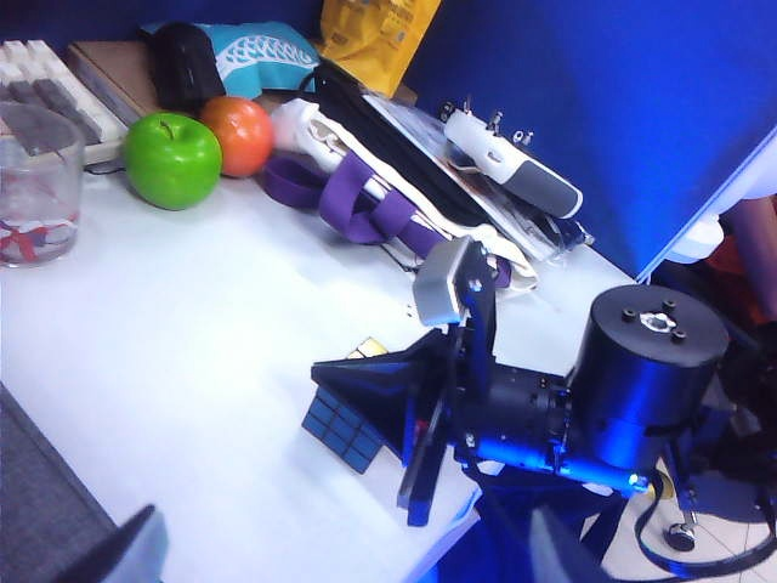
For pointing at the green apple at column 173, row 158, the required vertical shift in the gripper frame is down.
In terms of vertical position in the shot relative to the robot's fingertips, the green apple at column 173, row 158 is further up.
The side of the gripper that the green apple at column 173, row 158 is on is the left.
